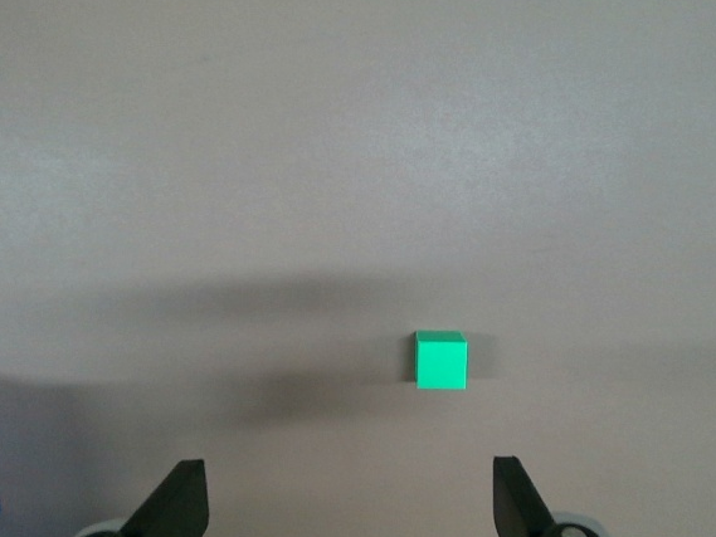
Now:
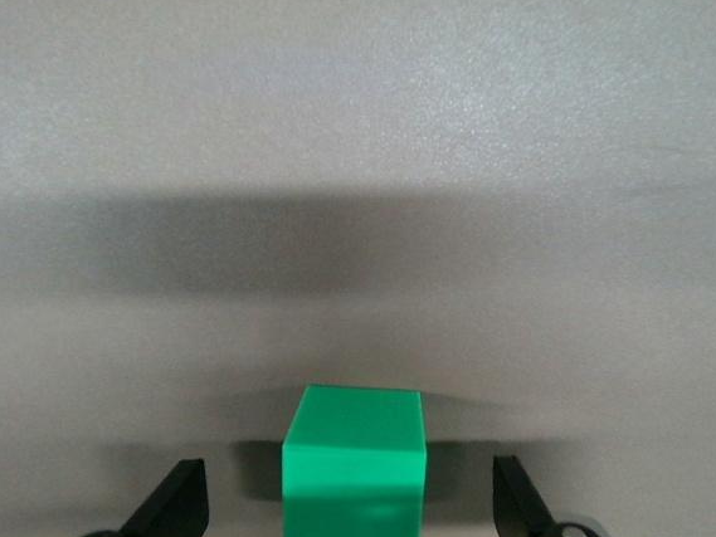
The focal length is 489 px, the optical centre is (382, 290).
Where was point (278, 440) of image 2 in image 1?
[405, 353]
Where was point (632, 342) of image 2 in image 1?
[543, 305]
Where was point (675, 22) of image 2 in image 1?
[544, 191]
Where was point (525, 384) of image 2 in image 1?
[503, 324]
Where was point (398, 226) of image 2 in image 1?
[452, 265]
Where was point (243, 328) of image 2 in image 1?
[393, 307]
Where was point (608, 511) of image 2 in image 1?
[542, 378]
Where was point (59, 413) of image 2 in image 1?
[315, 346]
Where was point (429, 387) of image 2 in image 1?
[466, 327]
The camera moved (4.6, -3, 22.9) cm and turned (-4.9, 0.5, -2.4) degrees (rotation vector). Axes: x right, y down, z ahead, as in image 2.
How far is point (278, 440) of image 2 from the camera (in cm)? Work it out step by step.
Match in image 1: (405, 353)
Lens distortion: small
With the camera's turn undone = (405, 353) rotated by (4.9, -0.5, 2.4) degrees = (399, 312)
Shift in y = 312 − 440 = -128 px
Pixels from centre = 312 − 290 = 22 px
Depth = (focal length × move down − pixels from centre × move ahead) ÷ shift = (489 × (-3) − 22 × 22.9) ÷ (-128) = (-1467 − 503.8) ÷ (-128) = -1970.8 ÷ (-128) = 15.4 cm
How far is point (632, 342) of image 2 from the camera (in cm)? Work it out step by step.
Match in image 1: (543, 305)
Lens distortion: small
With the camera's turn undone = (543, 305) rotated by (4.9, -0.5, 2.4) degrees = (538, 270)
Shift in x = 538 − 632 = -94 px
Pixels from centre = 538 − 382 = 156 px
Depth = (focal length × move right − pixels from centre × move ahead) ÷ shift = (489 × 4.6 − 156 × 22.9) ÷ (-94) = (2249.4 − 3572.4) ÷ (-94) = -1323 ÷ (-94) = 14.1 cm
